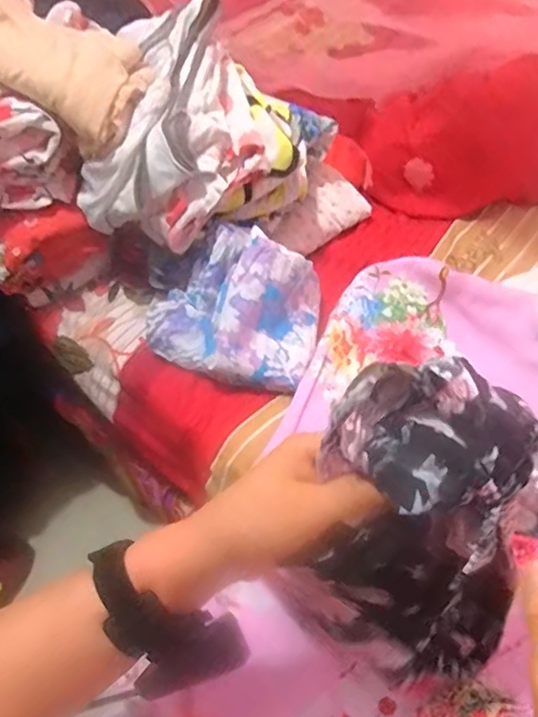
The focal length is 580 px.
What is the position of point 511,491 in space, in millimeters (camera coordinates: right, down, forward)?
(129, 71, 297)

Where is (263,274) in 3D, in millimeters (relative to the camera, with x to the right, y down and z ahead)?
(-5, -80, 630)

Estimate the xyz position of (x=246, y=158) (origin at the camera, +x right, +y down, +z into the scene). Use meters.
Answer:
(-0.021, -0.192, 0.630)

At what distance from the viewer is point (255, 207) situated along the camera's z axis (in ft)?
2.200

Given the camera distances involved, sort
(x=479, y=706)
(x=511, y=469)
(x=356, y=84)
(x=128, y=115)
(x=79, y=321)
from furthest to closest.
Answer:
1. (x=356, y=84)
2. (x=79, y=321)
3. (x=128, y=115)
4. (x=479, y=706)
5. (x=511, y=469)

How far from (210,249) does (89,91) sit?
0.174m

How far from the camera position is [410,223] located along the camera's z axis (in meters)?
0.785

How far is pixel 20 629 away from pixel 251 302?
393mm

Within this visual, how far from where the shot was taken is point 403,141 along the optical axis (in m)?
0.752

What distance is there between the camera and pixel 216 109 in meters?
0.633

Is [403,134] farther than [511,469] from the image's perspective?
Yes

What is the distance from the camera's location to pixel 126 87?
611 millimetres

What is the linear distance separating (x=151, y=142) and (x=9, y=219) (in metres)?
0.184

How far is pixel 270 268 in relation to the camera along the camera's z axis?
2.071 feet

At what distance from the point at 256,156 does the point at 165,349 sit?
0.709ft

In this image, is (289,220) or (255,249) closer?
(255,249)

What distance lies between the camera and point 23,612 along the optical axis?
0.323 metres

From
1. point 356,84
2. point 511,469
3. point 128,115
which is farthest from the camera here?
point 356,84

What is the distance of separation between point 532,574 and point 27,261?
605mm

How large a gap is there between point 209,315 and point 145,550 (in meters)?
0.368

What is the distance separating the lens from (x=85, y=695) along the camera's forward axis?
331 mm

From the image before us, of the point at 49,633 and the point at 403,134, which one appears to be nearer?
the point at 49,633

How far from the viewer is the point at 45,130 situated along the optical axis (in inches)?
24.69
